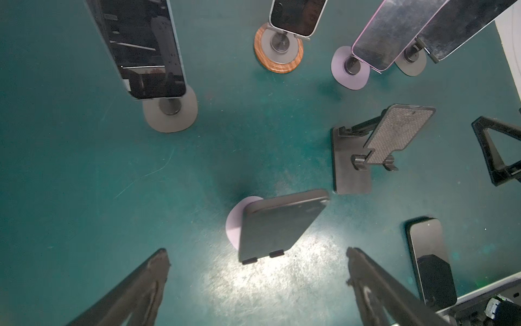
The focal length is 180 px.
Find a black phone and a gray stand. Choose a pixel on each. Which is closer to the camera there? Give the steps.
Black phone: pixel (294, 15), depth ~ 26.0 cm
Gray stand: pixel (171, 114), depth ~ 29.6 cm
Compare the depths: 26.0 < 29.6
Closer to the camera: black phone
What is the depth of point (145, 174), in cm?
28.0
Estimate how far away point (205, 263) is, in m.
0.278
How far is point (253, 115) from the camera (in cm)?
32.1
